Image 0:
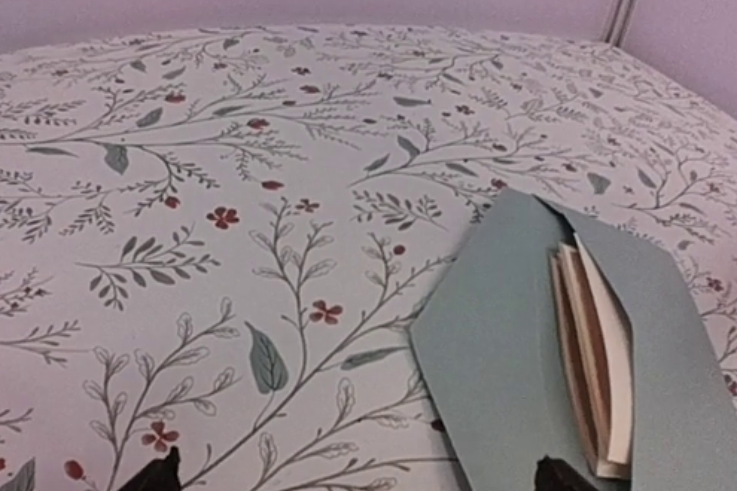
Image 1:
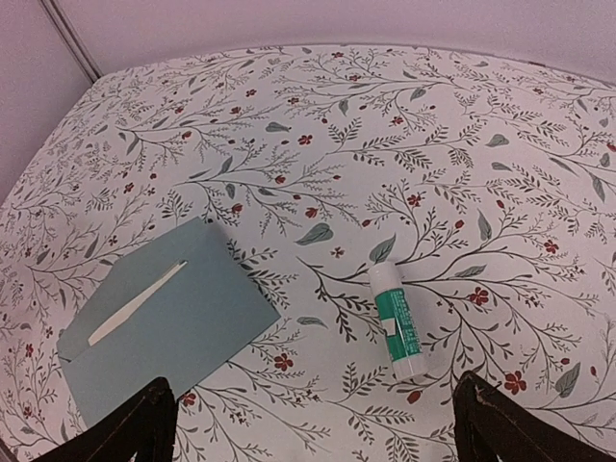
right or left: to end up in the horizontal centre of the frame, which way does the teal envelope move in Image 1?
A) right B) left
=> A) right
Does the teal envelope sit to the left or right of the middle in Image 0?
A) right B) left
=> A) right
